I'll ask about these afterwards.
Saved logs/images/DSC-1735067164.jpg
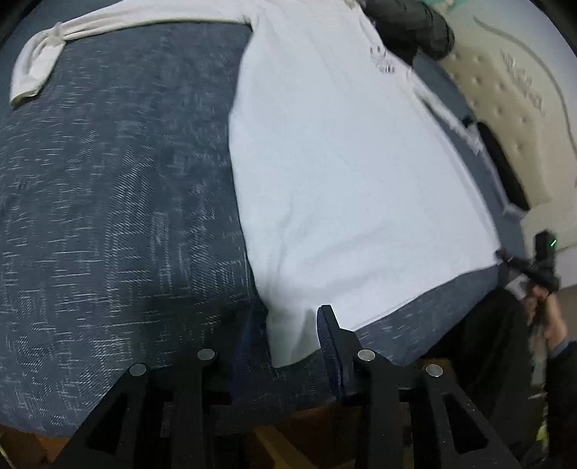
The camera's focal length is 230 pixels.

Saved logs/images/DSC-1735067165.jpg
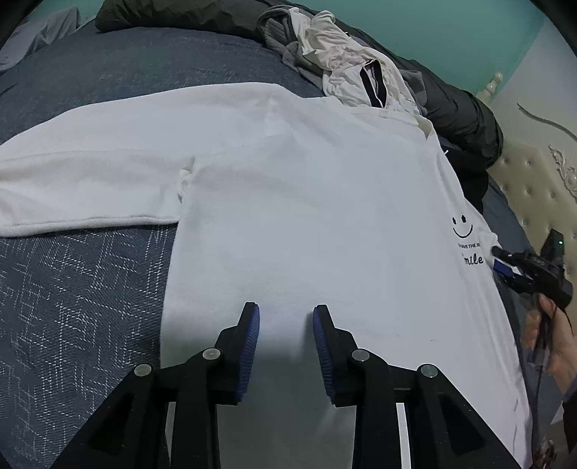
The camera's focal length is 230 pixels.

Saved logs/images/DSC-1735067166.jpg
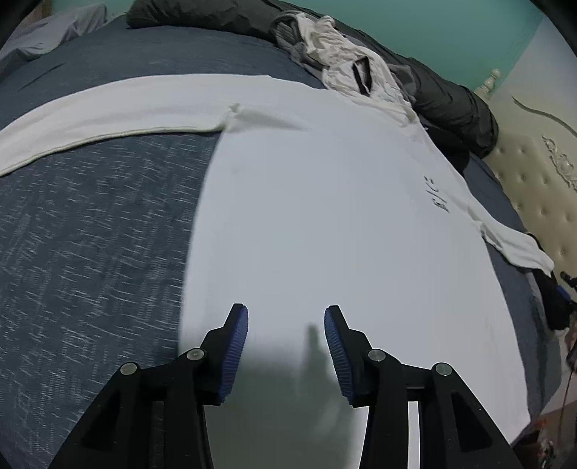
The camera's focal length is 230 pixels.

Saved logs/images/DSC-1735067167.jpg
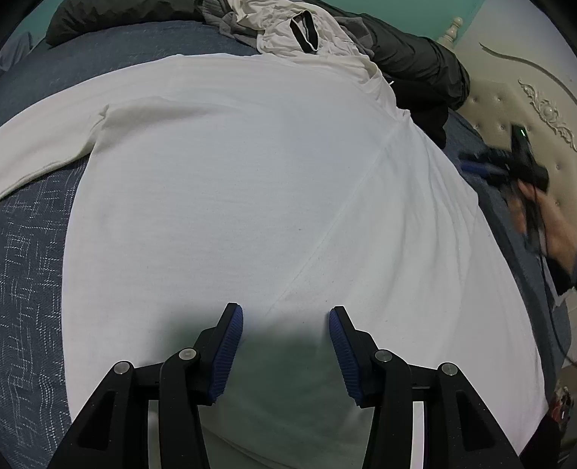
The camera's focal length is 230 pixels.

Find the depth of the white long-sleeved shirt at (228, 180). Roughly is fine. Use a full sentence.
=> From the lens, the white long-sleeved shirt at (228, 180) is about 0.14 m away.
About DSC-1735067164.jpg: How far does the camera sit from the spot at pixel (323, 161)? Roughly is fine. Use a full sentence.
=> Seen from the camera, the spot at pixel (323, 161) lies at a depth of 0.20 m.
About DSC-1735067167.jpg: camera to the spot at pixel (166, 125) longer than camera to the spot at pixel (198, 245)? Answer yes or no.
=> Yes.
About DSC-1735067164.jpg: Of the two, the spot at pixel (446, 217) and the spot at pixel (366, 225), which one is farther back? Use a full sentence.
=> Comparing the spot at pixel (366, 225) and the spot at pixel (446, 217), the more distant object is the spot at pixel (446, 217).
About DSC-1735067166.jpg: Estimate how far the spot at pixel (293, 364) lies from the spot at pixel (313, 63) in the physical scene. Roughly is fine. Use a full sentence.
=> The distance of the spot at pixel (313, 63) from the spot at pixel (293, 364) is about 0.67 m.
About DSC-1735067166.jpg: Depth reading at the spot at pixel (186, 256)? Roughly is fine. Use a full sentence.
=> In camera coordinates, the spot at pixel (186, 256) has a depth of 0.15 m.
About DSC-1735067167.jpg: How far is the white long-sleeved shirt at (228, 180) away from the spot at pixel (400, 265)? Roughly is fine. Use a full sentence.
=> As the crow flies, the white long-sleeved shirt at (228, 180) to the spot at pixel (400, 265) is 0.14 m.
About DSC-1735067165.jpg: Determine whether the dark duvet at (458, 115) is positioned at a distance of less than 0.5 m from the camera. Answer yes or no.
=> No.
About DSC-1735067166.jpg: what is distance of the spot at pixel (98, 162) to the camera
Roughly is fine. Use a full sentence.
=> Measured from the camera, the spot at pixel (98, 162) is 0.15 m away.
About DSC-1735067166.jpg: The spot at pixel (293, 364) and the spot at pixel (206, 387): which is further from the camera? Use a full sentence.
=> Of the spot at pixel (293, 364) and the spot at pixel (206, 387), the one sitting further away is the spot at pixel (293, 364).
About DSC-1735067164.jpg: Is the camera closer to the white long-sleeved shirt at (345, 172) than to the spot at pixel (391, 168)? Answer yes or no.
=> Yes.
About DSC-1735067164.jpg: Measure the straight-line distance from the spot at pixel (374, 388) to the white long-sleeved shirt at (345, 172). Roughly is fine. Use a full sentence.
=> The real-world distance between the spot at pixel (374, 388) and the white long-sleeved shirt at (345, 172) is approximately 0.19 m.
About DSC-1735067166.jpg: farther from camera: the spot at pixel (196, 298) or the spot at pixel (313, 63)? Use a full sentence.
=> Of the spot at pixel (196, 298) and the spot at pixel (313, 63), the more distant from the viewpoint is the spot at pixel (313, 63).
